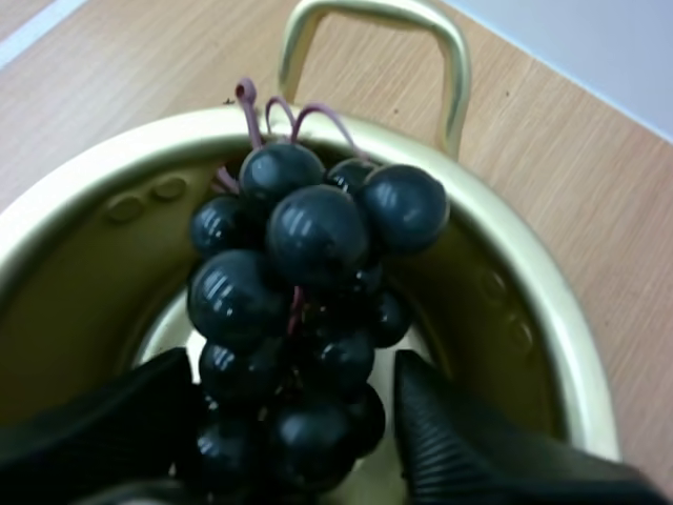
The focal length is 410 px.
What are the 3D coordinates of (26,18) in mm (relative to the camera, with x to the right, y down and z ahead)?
(-159, -121, 207)

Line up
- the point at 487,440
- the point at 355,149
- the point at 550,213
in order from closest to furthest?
the point at 487,440, the point at 355,149, the point at 550,213

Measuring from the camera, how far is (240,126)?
0.371 ft

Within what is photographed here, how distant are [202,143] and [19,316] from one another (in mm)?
67

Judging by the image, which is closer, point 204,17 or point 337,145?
point 337,145

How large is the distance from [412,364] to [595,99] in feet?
0.577

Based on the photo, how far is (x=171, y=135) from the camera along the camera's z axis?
111mm

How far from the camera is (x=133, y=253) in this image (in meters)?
0.132

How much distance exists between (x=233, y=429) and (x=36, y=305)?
67 mm

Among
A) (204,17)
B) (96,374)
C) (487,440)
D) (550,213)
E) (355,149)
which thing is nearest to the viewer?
(487,440)

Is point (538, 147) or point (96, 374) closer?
point (96, 374)

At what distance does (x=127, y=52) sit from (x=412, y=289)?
0.183 m

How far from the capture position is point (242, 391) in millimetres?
93

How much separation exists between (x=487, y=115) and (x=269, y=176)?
144mm

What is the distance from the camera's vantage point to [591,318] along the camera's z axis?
17.1 cm

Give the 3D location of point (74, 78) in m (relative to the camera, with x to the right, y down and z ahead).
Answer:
(-0.130, -0.087, 0.198)

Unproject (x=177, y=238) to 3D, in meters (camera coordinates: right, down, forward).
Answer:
(-0.056, -0.006, 0.140)

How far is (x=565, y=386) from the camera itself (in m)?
0.094

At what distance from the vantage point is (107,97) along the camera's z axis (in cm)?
19.6

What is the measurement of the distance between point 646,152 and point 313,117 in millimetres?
172

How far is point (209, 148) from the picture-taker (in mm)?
115

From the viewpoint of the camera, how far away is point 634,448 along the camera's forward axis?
157mm
